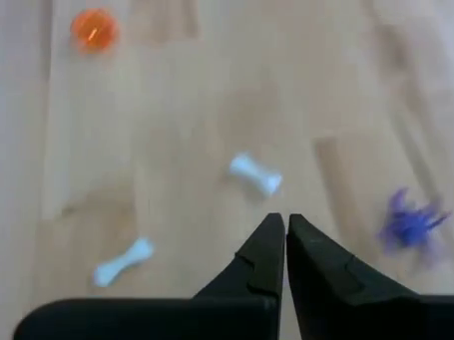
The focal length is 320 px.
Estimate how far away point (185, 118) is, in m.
0.16
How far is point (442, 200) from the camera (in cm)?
14.4
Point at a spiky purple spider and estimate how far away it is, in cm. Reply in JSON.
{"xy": [411, 222], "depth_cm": 14.0}
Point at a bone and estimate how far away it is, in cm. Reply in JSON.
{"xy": [140, 250], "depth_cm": 13.7}
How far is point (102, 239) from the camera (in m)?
0.14
